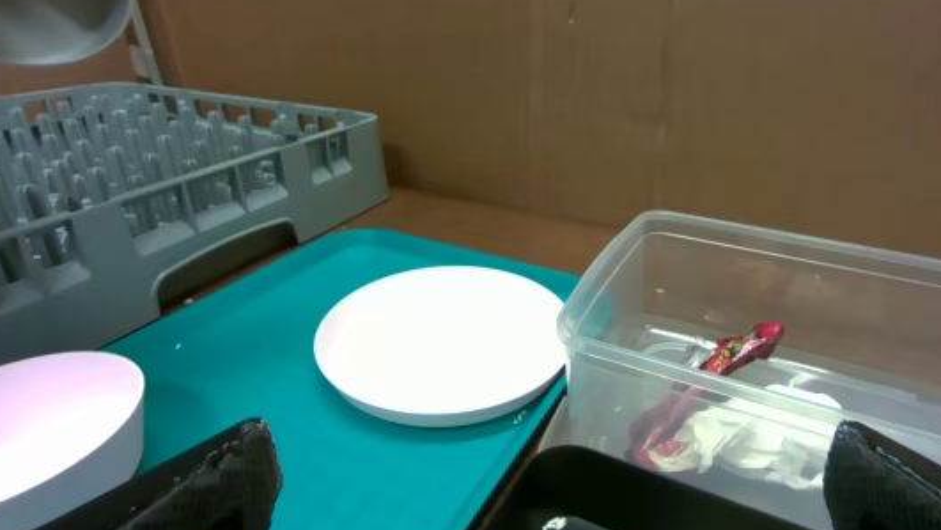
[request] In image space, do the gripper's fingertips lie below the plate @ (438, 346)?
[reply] yes
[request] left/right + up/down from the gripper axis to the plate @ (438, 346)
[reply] 8.4 centimetres to the left / 17.5 centimetres down
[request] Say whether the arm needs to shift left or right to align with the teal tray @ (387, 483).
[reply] left
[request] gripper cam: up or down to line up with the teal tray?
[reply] down
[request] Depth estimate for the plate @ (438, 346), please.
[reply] 42.3 centimetres
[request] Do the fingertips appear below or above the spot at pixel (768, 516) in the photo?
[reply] above
